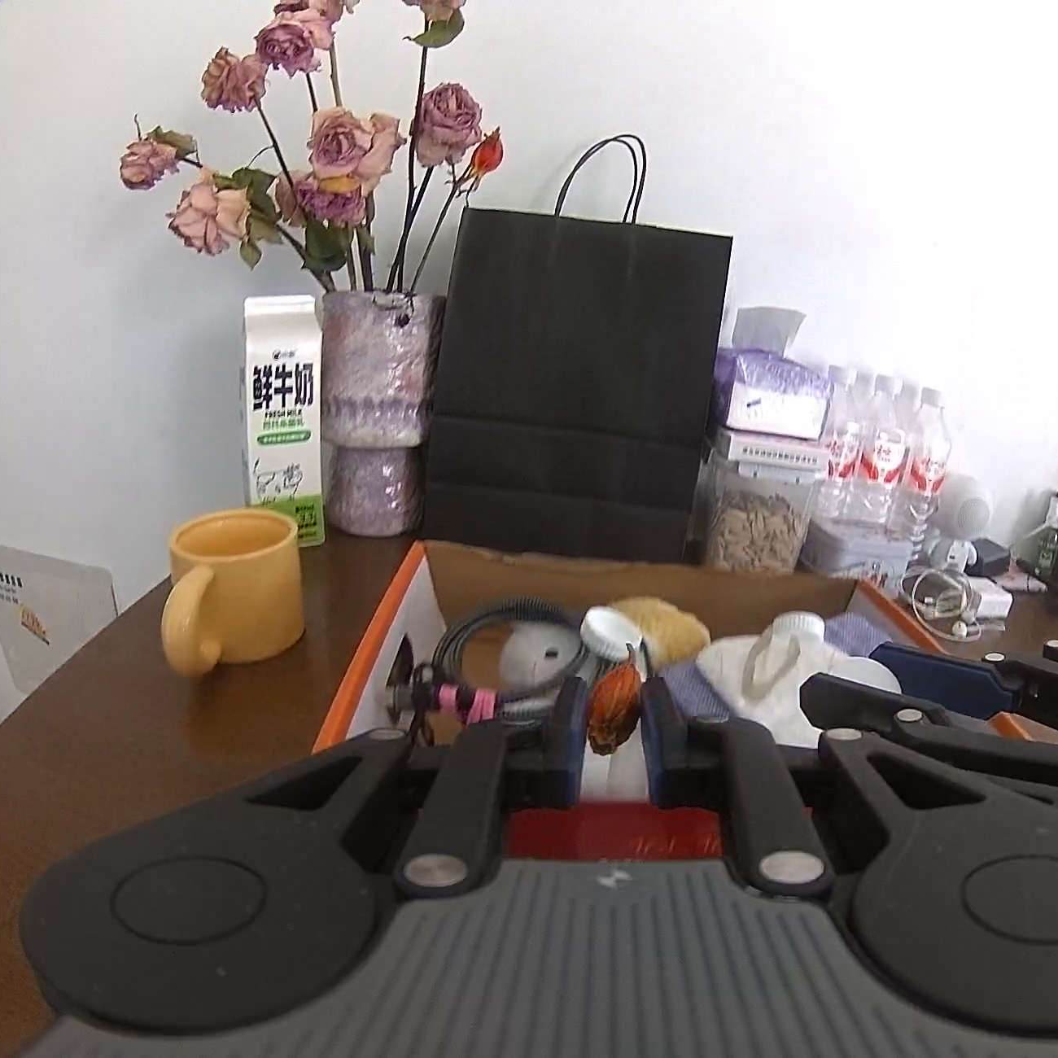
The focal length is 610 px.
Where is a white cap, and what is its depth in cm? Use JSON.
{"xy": [608, 633], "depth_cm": 29.3}
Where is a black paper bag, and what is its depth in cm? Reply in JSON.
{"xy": [580, 332], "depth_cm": 52.8}
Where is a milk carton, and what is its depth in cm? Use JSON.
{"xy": [282, 332], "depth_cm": 45.6}
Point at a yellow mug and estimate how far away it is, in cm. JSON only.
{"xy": [233, 608], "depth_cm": 32.7}
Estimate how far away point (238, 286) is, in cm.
57.7
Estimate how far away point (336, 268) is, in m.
0.48
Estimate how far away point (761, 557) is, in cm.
59.5
